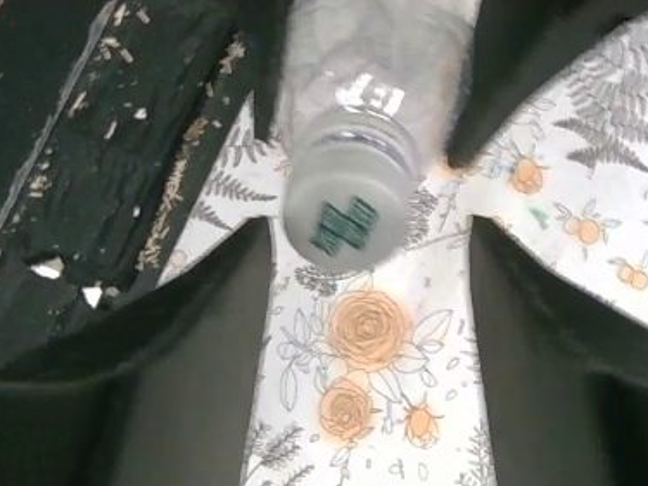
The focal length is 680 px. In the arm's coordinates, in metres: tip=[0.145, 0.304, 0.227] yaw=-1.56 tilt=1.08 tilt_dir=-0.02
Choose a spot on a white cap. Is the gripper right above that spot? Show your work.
White cap: pixel (348, 191)
Where the gripper would land: (370, 234)
Offset right in the picture ≈ -0.005 m
Offset up in the picture ≈ 0.009 m
Picture right, in the arm's axes = (cos(yaw), sin(yaw)) = (cos(-1.56), sin(-1.56)) = (0.011, -1.000)
Picture up, in the arm's axes = (-sin(yaw), cos(yaw)) = (1.000, 0.011)
Move = offset right × picture right + offset up × picture up = -0.005 × (0.011, -1.000) + 0.009 × (1.000, 0.011) = (0.009, 0.005) m
New position = tip + move = (0.145, 0.304) + (0.009, 0.005) = (0.154, 0.309) m
Distance to move = √(0.009² + 0.005²) = 0.010 m
Lined up (within 0.02 m)? 0.010 < 0.02, so yes
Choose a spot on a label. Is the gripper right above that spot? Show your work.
Label: pixel (339, 229)
Where the gripper would land: (370, 234)
Offset right in the picture ≈ -0.007 m
Offset up in the picture ≈ 0.001 m
Picture right, in the arm's axes = (cos(yaw), sin(yaw)) = (cos(-1.56), sin(-1.56)) = (0.011, -1.000)
Picture up, in the arm's axes = (-sin(yaw), cos(yaw)) = (1.000, 0.011)
Move = offset right × picture right + offset up × picture up = -0.007 × (0.011, -1.000) + 0.001 × (1.000, 0.011) = (0.001, 0.007) m
New position = tip + move = (0.145, 0.304) + (0.001, 0.007) = (0.146, 0.311) m
Distance to move = √(0.001² + 0.007²) = 0.007 m
Lined up (within 0.02 m)? 0.007 < 0.02, so yes
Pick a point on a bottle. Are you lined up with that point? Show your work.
Bottle: pixel (382, 12)
Where the gripper would land: (370, 234)
Offset right in the picture ≈ 0.005 m
Offset up in the picture ≈ 0.064 m
Picture right, in the arm's axes = (cos(yaw), sin(yaw)) = (cos(-1.56), sin(-1.56)) = (0.011, -1.000)
Picture up, in the arm's axes = (-sin(yaw), cos(yaw)) = (1.000, 0.011)
Move = offset right × picture right + offset up × picture up = 0.005 × (0.011, -1.000) + 0.064 × (1.000, 0.011) = (0.064, -0.004) m
New position = tip + move = (0.145, 0.304) + (0.064, -0.004) = (0.209, 0.300) m
Distance to move = √(0.064² + (-0.004)²) = 0.064 m
Lined up (within 0.02 m)? 0.064 ≥ 0.02, so no
